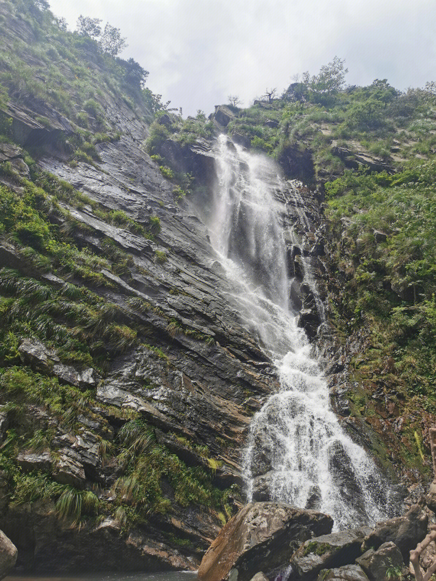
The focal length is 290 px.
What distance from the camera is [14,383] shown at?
697 cm

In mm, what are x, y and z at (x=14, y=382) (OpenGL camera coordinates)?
(-4940, -2233, -6980)

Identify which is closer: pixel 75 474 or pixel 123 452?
pixel 75 474

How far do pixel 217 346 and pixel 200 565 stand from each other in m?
6.71

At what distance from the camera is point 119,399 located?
8.64 metres

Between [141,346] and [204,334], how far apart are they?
2719 mm

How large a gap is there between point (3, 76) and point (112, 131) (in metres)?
8.42

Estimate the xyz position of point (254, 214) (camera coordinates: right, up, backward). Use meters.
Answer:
(2.85, 5.85, -22.17)

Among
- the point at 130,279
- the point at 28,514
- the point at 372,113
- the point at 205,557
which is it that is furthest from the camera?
the point at 372,113

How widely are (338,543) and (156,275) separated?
1138 cm

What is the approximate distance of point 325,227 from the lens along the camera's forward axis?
797 inches

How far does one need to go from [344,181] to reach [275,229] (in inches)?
262

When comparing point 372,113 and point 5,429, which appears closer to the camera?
point 5,429

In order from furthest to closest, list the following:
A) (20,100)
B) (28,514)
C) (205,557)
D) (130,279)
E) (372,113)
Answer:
(372,113) > (20,100) > (130,279) > (205,557) > (28,514)

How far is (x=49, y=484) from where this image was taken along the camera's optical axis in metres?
6.05

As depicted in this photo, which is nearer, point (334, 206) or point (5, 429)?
point (5, 429)

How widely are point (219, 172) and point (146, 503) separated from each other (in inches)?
1027

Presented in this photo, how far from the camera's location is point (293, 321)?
52.5ft

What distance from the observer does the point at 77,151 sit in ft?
62.4

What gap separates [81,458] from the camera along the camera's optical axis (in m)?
6.77

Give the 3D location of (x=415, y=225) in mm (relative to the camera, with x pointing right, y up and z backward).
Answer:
(9147, 3027, -13320)

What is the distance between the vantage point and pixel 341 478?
29.6 ft

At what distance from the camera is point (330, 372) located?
494 inches
